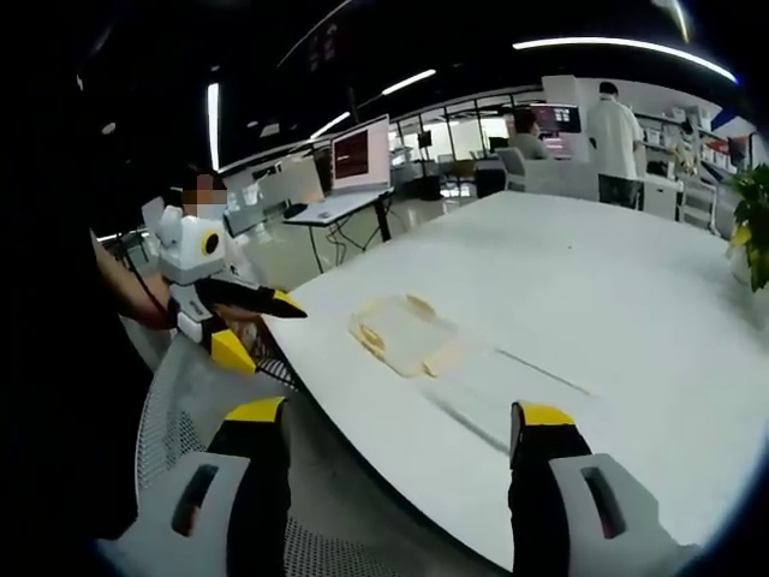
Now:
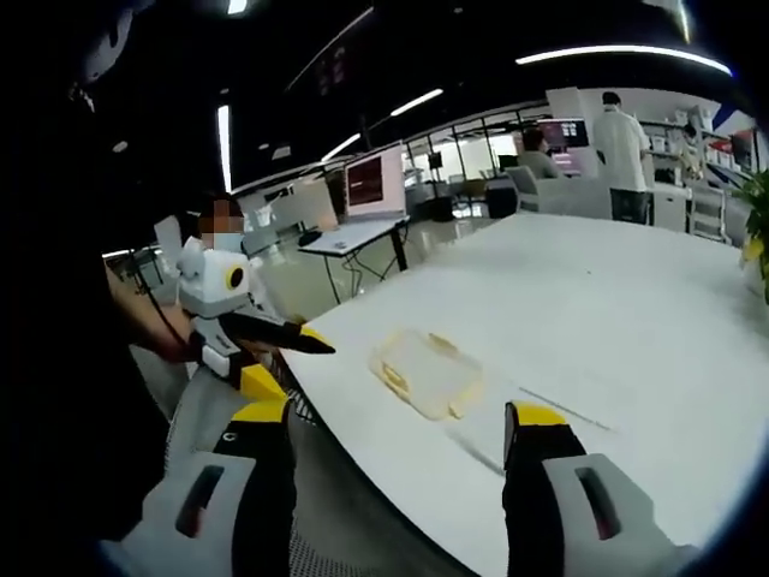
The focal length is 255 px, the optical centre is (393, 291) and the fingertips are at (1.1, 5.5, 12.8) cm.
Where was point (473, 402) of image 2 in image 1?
[450, 363]
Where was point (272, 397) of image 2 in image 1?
[240, 363]
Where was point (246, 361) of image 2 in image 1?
[217, 327]
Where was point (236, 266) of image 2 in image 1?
[211, 232]
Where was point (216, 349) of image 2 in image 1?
[190, 315]
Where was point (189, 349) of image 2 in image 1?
[168, 316]
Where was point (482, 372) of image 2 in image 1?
[459, 334]
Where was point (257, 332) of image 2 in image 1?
[232, 297]
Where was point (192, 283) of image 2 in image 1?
[170, 250]
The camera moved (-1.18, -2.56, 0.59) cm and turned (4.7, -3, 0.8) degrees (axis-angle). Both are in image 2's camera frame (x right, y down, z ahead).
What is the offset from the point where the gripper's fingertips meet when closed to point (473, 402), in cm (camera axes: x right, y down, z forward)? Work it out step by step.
In image 1: (450, 363)
Lens distortion: too large to triangulate
Depth ≈ 29.4 cm
Right of the camera ≈ 10.2 cm
Down from the camera ≈ 14.2 cm
From the fingertips = (right, down, depth) − fingertips = (10.2, 14.2, 29.4) − (1.1, 5.5, 12.8) = (9.1, 8.7, 16.6) cm
Would the fingertips close on that exact spot? no
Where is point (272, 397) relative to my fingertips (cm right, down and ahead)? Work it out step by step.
In image 1: (240, 363)
Lens distortion: too large to triangulate
Depth ≈ 18.0 cm
Right of the camera ≈ -10.0 cm
Down from the camera ≈ 8.7 cm
From the fingertips = (right, down, depth) − fingertips = (-10.0, 8.7, 18.0) − (1.1, 5.5, 12.8) = (-11.1, 3.2, 5.2) cm
Would the fingertips close on that exact spot? no
